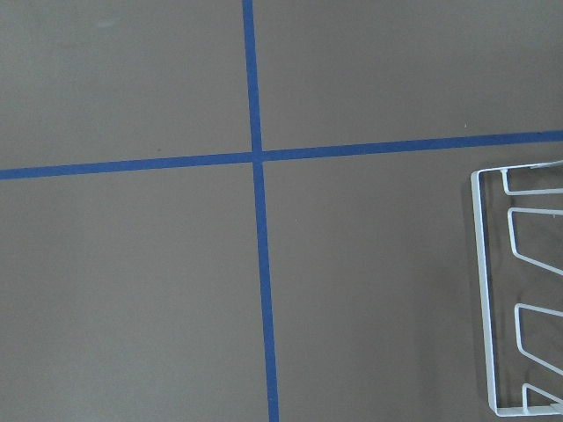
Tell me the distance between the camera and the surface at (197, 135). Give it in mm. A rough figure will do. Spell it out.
four hundred millimetres
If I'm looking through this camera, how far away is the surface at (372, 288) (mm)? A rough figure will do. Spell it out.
three hundred ninety millimetres
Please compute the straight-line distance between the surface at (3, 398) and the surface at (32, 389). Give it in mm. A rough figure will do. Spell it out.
thirty-three millimetres
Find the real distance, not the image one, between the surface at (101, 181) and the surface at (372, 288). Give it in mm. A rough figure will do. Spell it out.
two hundred eighty-five millimetres
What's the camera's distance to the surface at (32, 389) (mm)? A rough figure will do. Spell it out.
four hundred twelve millimetres
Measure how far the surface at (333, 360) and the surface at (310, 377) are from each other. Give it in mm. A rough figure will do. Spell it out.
twenty-eight millimetres
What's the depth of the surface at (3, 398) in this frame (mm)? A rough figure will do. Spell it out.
four hundred fourteen millimetres
